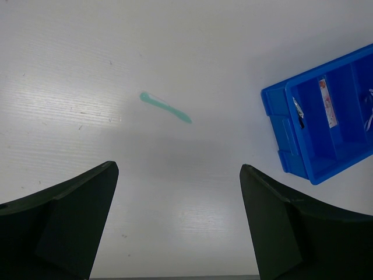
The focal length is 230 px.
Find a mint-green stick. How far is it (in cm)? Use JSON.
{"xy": [165, 108], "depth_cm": 41.5}
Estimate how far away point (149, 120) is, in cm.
41.0
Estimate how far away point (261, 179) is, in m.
0.113
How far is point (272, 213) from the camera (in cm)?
9.7
